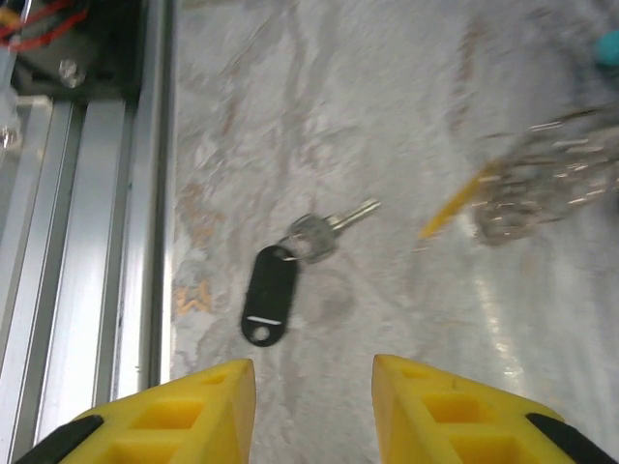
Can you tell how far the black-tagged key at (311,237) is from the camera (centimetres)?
19.3 centimetres
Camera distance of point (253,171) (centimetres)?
21.0 centimetres
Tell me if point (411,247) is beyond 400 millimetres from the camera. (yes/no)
no
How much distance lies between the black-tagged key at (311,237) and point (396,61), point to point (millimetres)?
144 millimetres
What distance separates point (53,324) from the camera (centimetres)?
17.1 centimetres
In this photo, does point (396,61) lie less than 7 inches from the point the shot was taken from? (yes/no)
no
